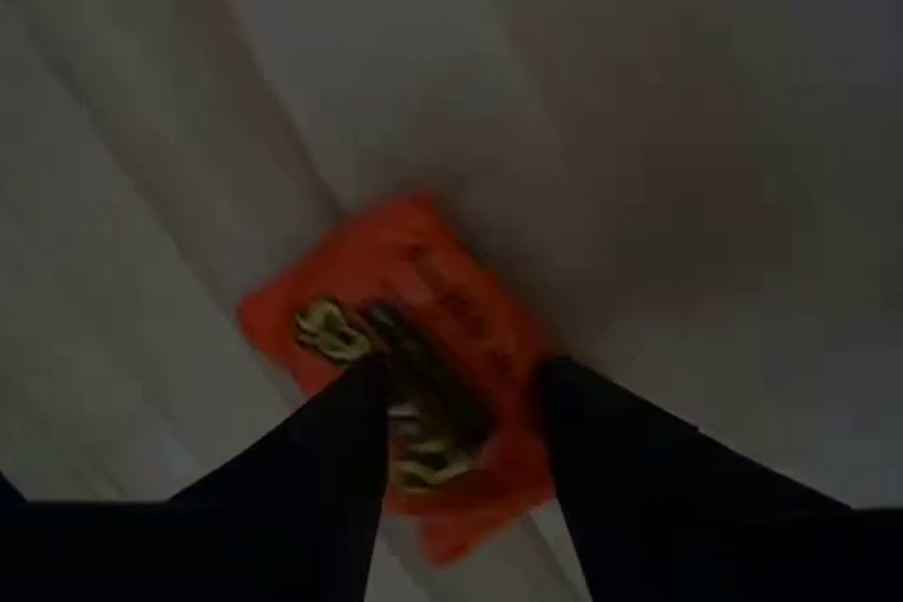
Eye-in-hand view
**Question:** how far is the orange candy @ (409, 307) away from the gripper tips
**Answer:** about 17 mm

